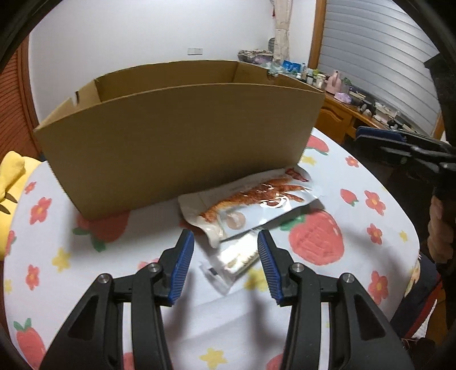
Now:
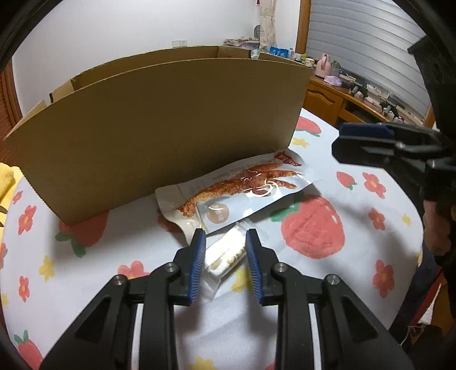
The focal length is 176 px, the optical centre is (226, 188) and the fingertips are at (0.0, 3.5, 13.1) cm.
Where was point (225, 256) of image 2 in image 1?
[240, 257]
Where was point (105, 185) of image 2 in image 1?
[130, 187]
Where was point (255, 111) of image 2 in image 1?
[271, 132]
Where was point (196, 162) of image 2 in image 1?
[216, 173]
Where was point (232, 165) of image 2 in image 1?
[247, 178]
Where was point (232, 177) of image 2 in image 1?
[248, 190]
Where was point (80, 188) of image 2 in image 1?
[106, 187]
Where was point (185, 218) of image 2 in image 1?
[207, 223]
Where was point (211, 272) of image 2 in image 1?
[227, 270]
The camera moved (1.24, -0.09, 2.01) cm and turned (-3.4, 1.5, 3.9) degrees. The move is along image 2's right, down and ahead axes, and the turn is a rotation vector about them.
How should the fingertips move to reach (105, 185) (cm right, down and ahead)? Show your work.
Same point in image 1: (130, 187)
Lens distortion: too large to triangulate
Depth by eye ≈ 12.8 cm
Right of the camera ≈ -10.8 cm
Down from the camera ≈ -0.3 cm
From the fingertips = (right, down, depth) - fingertips = (-10.8, -0.3, 12.8) - (0.0, 3.5, 13.1) = (-10.8, -3.8, -0.3) cm
Would the fingertips close on that exact spot? no
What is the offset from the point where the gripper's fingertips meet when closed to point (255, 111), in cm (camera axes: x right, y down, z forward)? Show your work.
Same point in image 1: (271, 132)
Lens distortion: small
With the camera's turn undone = (271, 132) rotated by (3.4, -1.5, -3.9) degrees = (263, 118)
Shift in x = 263 - 255 = 8 px, too small to triangulate
Depth by eye ≈ 15.8 cm
Right of the camera ≈ 2.8 cm
Down from the camera ≈ -7.5 cm
From the fingertips = (right, down, depth) - fingertips = (2.8, -7.5, 15.8) - (0.0, 3.5, 13.1) = (2.8, -11.0, 2.7) cm
Would the fingertips close on that exact spot? no
